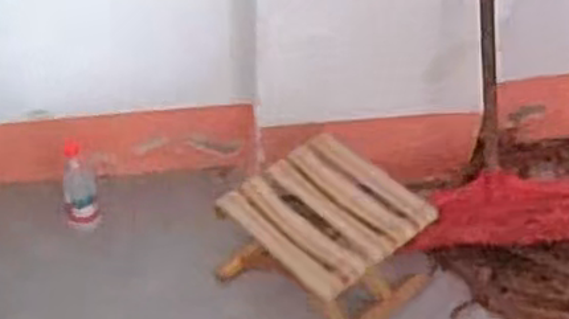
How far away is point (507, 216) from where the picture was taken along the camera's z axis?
162.3cm

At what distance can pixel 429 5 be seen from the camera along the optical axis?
1.451m

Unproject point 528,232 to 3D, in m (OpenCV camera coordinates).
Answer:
(0.427, 0.129, 1.626)

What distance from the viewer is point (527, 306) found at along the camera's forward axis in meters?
1.580

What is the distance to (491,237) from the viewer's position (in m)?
1.626

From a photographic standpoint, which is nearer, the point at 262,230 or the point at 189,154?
the point at 262,230

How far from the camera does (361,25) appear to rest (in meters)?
1.474

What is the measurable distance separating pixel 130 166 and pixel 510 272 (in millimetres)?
731

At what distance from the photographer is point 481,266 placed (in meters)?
1.621

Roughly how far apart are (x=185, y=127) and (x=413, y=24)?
1.631 feet

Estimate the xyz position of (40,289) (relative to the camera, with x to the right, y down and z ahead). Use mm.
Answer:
(-469, 251, 1627)

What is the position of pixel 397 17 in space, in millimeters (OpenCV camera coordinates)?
(182, -233, 1468)

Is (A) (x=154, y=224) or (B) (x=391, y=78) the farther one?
(A) (x=154, y=224)

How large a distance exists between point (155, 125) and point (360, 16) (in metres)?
0.471

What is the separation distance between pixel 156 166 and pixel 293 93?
1.147 feet

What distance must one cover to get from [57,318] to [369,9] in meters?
0.800

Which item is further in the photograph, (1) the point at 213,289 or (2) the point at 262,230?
(1) the point at 213,289

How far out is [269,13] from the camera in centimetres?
144.4

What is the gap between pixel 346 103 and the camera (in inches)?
61.24

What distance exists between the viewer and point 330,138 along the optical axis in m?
1.601

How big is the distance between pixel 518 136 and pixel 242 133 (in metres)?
0.586
